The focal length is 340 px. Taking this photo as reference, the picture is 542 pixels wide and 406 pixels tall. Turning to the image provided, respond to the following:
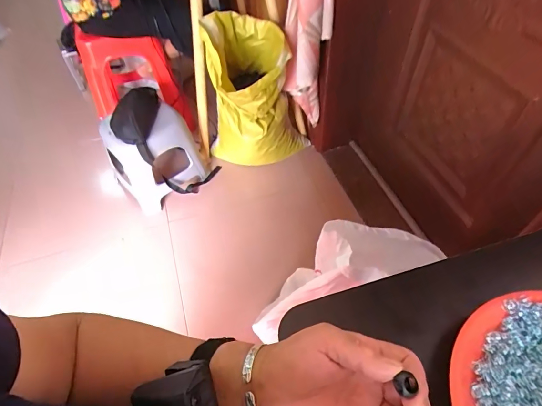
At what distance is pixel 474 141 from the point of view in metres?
0.913

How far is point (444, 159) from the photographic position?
1071 millimetres

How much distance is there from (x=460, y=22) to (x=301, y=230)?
78.9 centimetres

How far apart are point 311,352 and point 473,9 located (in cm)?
88.2

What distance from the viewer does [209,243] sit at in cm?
134.9

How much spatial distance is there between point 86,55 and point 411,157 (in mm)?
1277

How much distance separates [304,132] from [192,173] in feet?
1.882

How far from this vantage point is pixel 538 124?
2.386 feet

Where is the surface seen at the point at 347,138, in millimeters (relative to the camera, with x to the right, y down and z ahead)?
(347, -291, 1556)

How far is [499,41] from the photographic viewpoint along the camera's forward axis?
0.765 metres

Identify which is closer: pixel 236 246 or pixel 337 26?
pixel 337 26

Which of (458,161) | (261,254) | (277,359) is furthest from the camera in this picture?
(261,254)

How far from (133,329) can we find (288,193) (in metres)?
1.077

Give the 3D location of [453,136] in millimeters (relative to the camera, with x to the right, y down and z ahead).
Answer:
(524, -192, 987)

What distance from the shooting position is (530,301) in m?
0.299

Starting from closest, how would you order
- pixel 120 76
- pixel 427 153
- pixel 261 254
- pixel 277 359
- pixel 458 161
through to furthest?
pixel 277 359
pixel 458 161
pixel 427 153
pixel 261 254
pixel 120 76

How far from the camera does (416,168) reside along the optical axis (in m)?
1.284

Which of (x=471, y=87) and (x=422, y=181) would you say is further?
(x=422, y=181)

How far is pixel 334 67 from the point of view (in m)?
1.235

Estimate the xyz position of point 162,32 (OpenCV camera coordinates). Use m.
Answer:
(-0.436, -0.687, 1.386)

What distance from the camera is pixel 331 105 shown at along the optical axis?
1383 millimetres

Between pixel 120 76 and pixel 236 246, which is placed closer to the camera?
pixel 236 246

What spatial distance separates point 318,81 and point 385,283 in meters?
1.037
